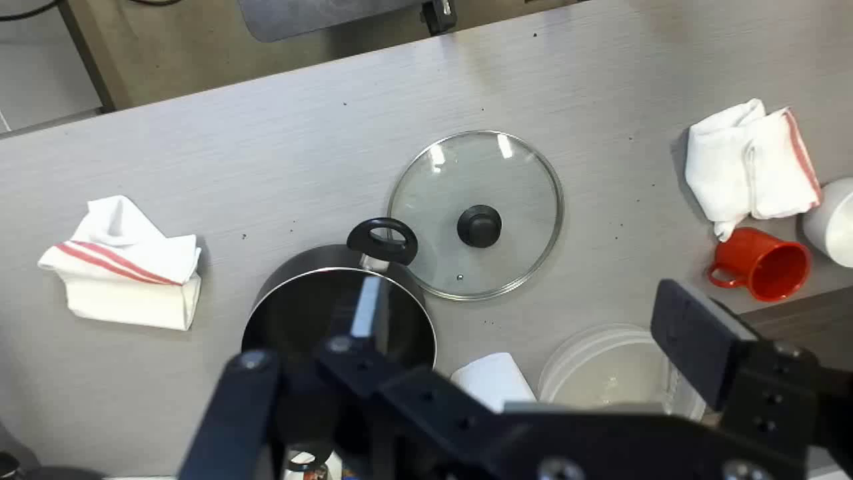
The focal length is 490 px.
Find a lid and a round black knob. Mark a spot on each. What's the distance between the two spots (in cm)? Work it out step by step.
Lid: at (478, 192), depth ~ 67.1 cm
Round black knob: at (478, 225), depth ~ 65.5 cm
Difference across the image ~ 4.6 cm
Depth difference = 67.1 - 65.5 = 1.6 cm
Total distance = sqrt(difference across the image**2 + depth difference**2) = sqrt(4.6**2 + 1.6**2) = 4.9 cm
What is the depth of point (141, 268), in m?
0.584
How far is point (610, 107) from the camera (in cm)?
64.7
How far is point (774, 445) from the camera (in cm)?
8.0
